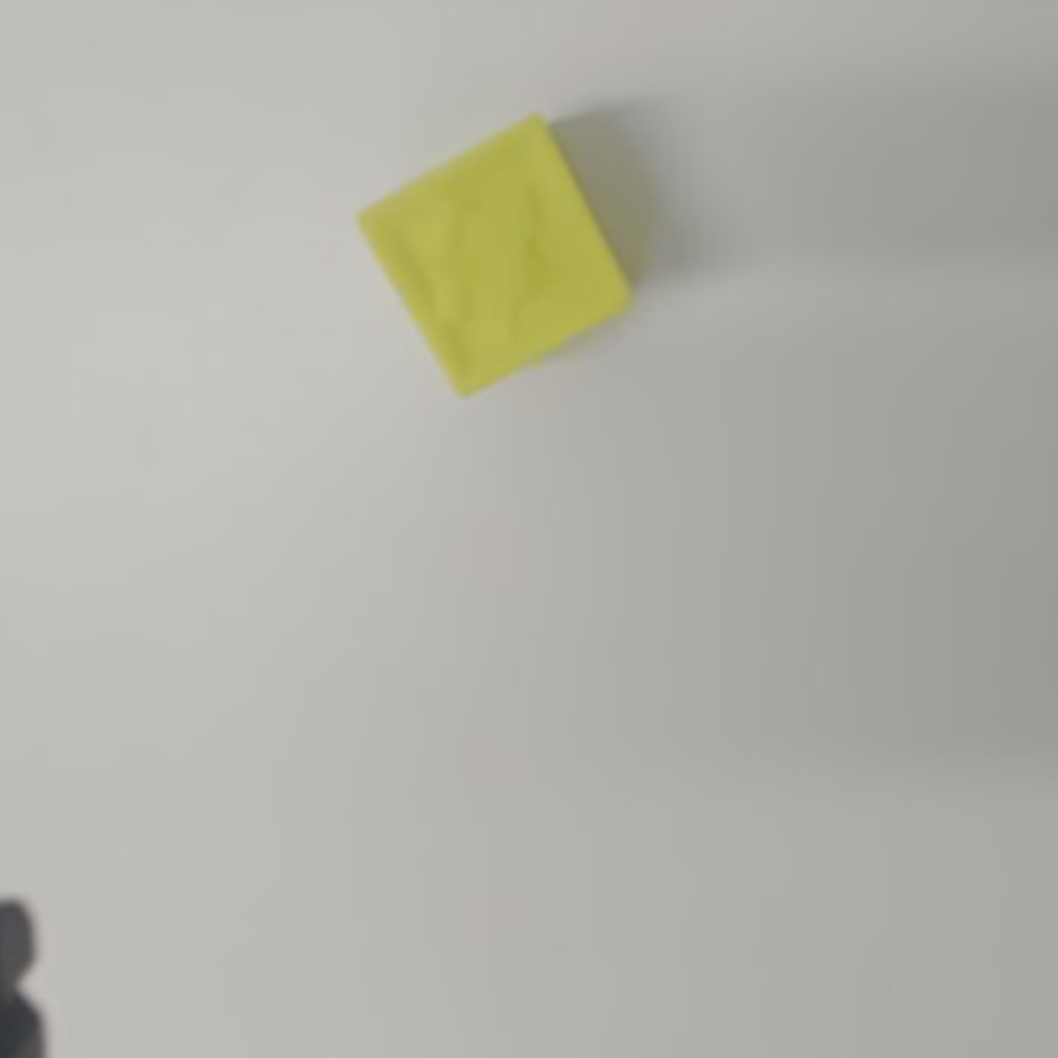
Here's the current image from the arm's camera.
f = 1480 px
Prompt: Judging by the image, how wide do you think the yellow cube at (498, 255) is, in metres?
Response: Approx. 0.055 metres

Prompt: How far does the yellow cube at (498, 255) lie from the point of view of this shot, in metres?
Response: Approx. 0.385 metres

